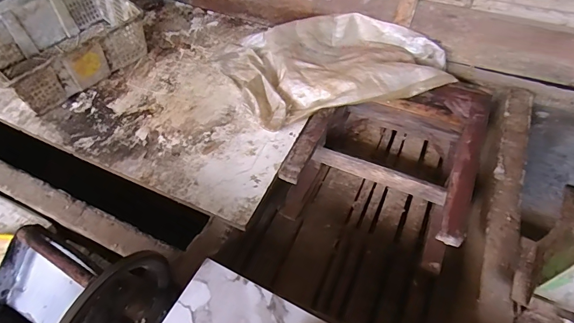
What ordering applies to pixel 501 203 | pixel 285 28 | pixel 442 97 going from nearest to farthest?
1. pixel 501 203
2. pixel 442 97
3. pixel 285 28

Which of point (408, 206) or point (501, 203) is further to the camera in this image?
point (408, 206)

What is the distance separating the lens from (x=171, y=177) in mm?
1037

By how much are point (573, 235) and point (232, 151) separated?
80.5 cm

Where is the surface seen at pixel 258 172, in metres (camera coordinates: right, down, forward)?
(-0.080, 0.030, 1.047)

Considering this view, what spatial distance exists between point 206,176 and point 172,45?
2.028ft

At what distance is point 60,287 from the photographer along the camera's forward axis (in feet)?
2.085

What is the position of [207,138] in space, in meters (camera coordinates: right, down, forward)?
(-0.237, -0.067, 1.120)

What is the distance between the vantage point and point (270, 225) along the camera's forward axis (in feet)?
3.626

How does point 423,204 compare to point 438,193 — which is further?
point 423,204

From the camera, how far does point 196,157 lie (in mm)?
1077

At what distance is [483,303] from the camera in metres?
0.836

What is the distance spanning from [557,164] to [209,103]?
4.216 feet

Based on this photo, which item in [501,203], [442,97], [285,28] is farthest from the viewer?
[285,28]

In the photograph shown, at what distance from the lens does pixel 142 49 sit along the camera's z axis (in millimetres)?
1317

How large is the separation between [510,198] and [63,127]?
4.211 feet

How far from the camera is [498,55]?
4.169 feet

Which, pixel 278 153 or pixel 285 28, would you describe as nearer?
pixel 278 153

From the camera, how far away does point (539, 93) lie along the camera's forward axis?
1.234 m

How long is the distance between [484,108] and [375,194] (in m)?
0.402

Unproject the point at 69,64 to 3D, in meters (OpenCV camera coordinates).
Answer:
(-0.667, -0.297, 1.149)

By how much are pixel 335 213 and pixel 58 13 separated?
120.4 cm

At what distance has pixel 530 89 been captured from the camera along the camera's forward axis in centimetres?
126.1
